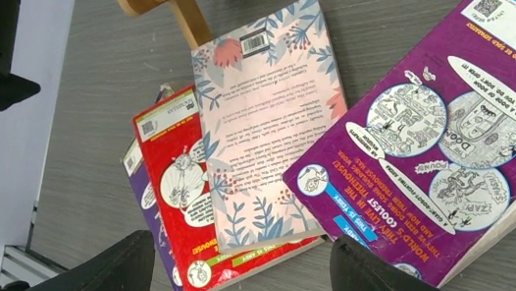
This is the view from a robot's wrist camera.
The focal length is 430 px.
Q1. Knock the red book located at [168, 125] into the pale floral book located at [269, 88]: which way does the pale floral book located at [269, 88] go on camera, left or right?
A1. Right

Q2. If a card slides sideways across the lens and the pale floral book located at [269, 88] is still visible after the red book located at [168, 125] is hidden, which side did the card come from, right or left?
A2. Left

